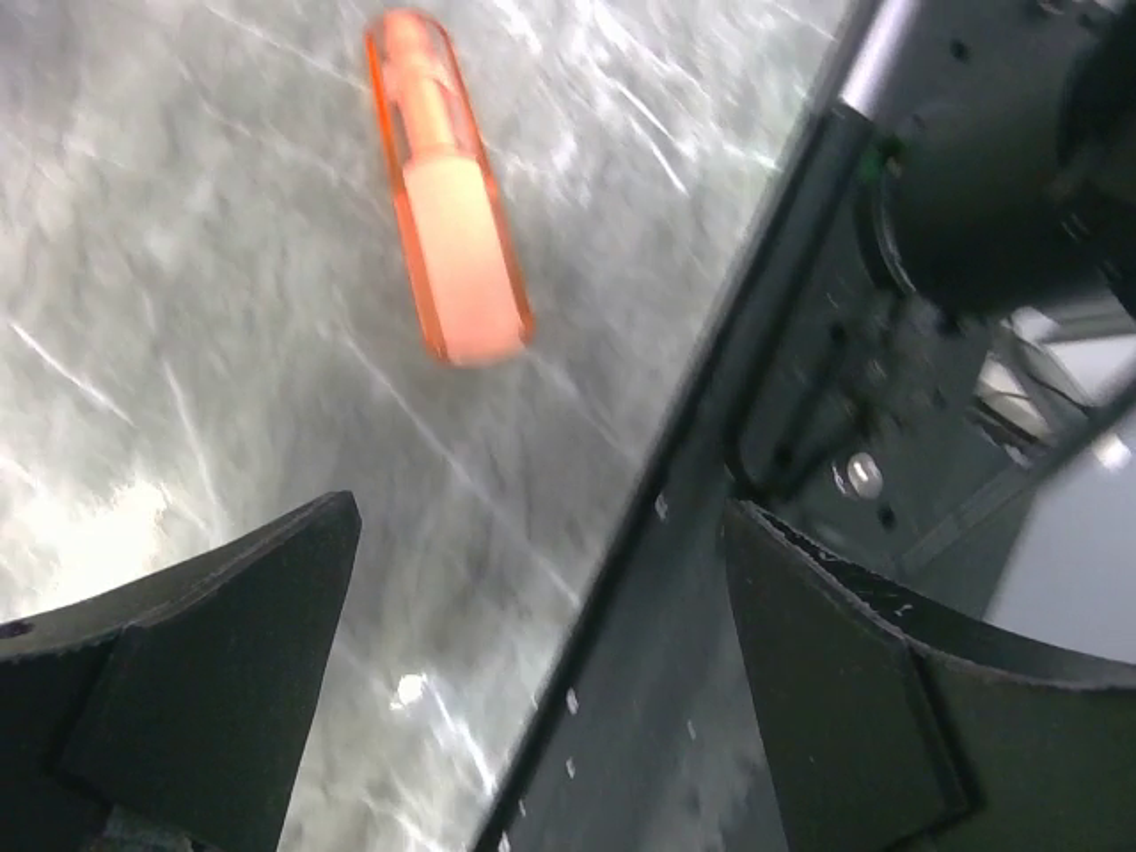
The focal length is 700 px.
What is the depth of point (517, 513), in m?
0.183
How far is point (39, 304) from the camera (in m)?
0.151
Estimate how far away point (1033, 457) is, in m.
0.231
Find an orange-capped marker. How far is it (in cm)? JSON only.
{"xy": [467, 283], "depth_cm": 16.6}
